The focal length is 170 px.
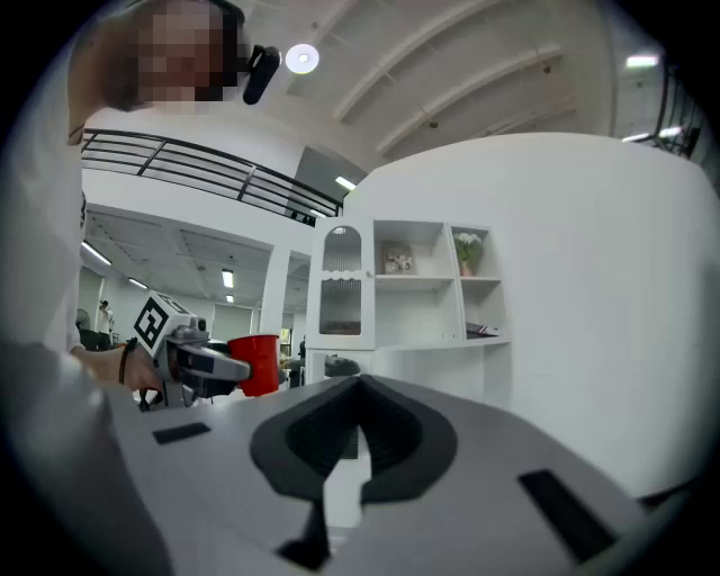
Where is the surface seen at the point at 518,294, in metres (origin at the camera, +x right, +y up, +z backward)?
(0.829, -0.031, -0.709)

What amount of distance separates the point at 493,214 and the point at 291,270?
105.79 inches

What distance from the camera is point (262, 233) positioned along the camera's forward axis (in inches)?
73.81

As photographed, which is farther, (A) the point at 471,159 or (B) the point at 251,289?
(B) the point at 251,289

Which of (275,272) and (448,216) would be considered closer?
(448,216)

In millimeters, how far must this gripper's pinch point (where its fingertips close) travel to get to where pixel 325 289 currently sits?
678

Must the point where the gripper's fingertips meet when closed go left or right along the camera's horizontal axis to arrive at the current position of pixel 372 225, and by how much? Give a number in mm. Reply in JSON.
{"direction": "right", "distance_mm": 67}

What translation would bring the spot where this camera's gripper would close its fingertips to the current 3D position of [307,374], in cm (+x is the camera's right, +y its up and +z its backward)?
(-22.3, -31.7, -56.4)

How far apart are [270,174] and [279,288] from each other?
6.213 feet

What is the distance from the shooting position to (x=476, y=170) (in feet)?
3.443

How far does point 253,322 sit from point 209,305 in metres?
1.733

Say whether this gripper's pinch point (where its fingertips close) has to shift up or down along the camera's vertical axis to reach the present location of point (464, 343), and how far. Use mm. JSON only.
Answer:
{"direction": "down", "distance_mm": 196}

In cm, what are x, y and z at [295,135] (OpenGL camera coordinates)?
(-135.8, 315.9, -267.1)

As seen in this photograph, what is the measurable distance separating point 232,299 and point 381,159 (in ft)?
19.767

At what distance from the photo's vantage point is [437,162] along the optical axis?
1.419m

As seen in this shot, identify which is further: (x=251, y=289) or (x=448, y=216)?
(x=251, y=289)

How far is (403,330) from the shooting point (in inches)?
36.97

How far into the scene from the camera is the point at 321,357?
2.639 feet

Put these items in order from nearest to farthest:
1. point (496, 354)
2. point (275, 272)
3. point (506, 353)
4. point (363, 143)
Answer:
point (506, 353), point (496, 354), point (275, 272), point (363, 143)

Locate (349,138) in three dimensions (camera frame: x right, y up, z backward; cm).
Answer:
(-28.3, 359.2, -329.8)

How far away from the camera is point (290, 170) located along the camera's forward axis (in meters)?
2.575

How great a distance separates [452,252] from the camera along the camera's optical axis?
0.795m

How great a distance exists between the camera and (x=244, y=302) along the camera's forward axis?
4.726 meters

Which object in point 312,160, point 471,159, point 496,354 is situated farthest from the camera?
point 312,160

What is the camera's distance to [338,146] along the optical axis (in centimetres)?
300.7

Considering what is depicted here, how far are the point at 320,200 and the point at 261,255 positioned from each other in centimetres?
145.3

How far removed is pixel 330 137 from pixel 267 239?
9.500ft
